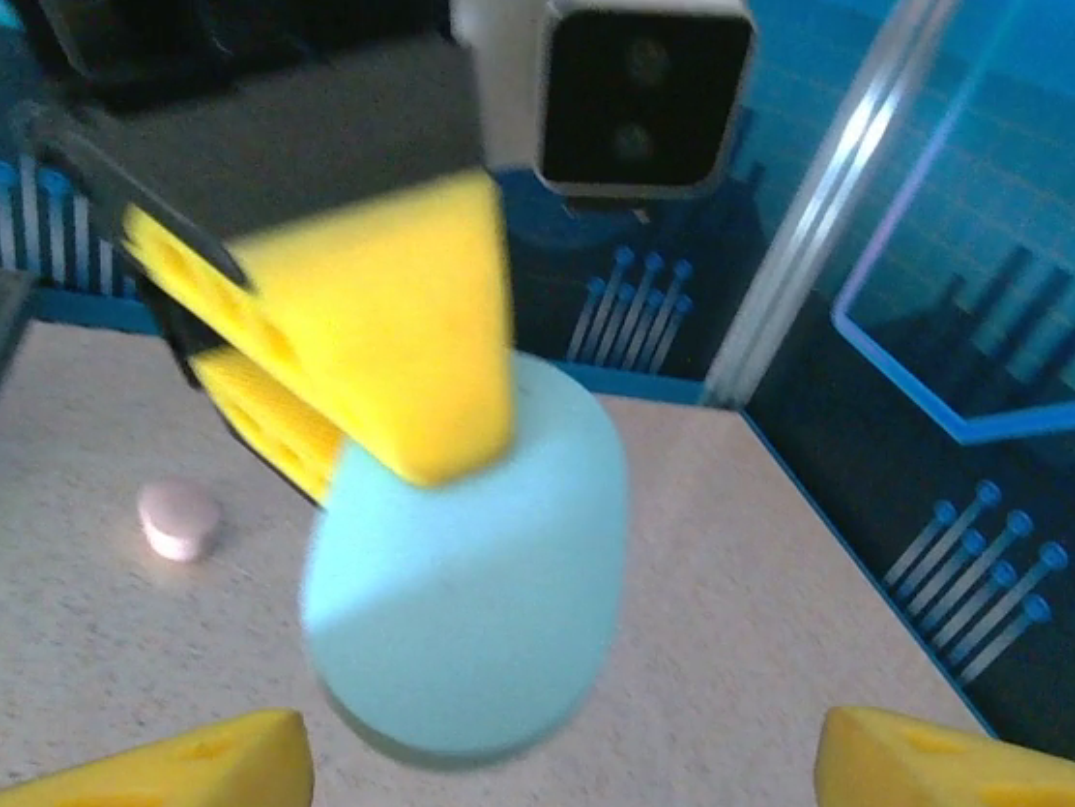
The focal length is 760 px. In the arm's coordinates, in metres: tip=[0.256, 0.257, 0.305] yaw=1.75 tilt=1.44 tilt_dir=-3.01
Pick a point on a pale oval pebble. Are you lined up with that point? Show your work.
Pale oval pebble: at (182, 517)
Spot straight below the gripper: (563, 747)
Gap right in the image: about -0.148 m
Gap up in the image: about 0.306 m
Image right, in the arm's axes = (cos(yaw), sin(yaw)) = (cos(1.75), sin(1.75)) = (-0.178, 0.984)
Image up, in the arm's axes = (-sin(yaw), cos(yaw)) = (-0.984, -0.178)
Move = gap right * image right + gap up * image up = -0.148 * (-0.178, 0.984) + 0.306 * (-0.984, -0.178) = (-0.275, -0.200) m
Target = tip + move = (0.256, 0.257) + (-0.275, -0.200) = (-0.019, 0.057) m
Distance to move = sqrt((-0.275)^2 + (-0.200)^2) = 0.340 m
Lined up (within 0.02 m)? 0.340 >= 0.02, so no
